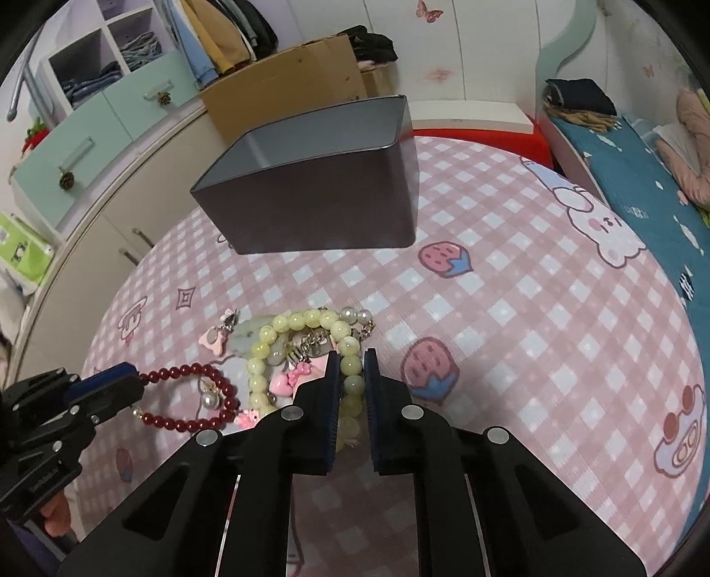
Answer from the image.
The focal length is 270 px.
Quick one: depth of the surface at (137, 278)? 25.8 cm.
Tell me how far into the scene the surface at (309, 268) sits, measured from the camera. 17.9 cm.
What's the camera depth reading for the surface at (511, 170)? 18.4 cm.
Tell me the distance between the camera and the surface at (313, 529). 9.1 cm.
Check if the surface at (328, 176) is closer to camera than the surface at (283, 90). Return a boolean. True
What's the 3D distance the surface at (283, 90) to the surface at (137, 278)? 66.5 cm.
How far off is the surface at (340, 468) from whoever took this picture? 10.7 cm.
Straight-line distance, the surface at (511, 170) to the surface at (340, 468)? 24.3 cm.
